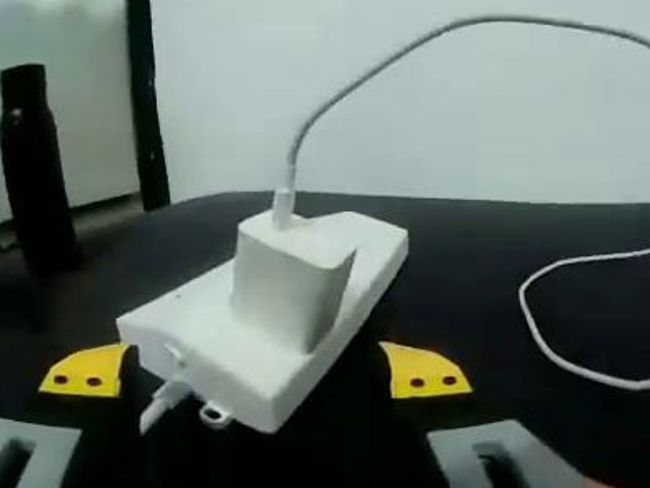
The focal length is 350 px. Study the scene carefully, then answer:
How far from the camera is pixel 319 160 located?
575 mm

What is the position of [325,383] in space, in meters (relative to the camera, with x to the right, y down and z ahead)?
(0.003, 0.067, 0.160)

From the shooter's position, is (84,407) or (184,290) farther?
(184,290)

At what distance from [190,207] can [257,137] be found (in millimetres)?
181

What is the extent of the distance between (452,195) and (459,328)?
337 mm

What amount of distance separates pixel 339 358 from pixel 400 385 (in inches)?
3.75

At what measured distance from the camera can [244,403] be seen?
128 mm

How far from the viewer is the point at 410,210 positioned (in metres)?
0.45

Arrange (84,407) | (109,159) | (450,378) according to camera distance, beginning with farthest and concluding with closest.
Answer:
1. (109,159)
2. (450,378)
3. (84,407)

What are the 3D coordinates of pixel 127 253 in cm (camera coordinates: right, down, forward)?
(-21.0, 1.7, 33.8)

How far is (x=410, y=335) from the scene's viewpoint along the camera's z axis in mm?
194

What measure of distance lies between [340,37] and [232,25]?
0.23 m

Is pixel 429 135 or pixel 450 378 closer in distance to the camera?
pixel 450 378

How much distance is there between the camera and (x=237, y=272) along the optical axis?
14.4cm

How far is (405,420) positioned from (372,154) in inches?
19.37

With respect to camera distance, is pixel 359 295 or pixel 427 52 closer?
pixel 359 295

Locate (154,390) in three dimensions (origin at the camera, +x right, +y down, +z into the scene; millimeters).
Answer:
(-79, 75, 148)

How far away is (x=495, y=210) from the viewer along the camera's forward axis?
16.25 inches

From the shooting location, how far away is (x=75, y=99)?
560 mm

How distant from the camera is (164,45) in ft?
2.11

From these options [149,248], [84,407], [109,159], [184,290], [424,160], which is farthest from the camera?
[109,159]

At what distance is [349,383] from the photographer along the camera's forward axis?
15.9 centimetres

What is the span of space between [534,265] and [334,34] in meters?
0.44
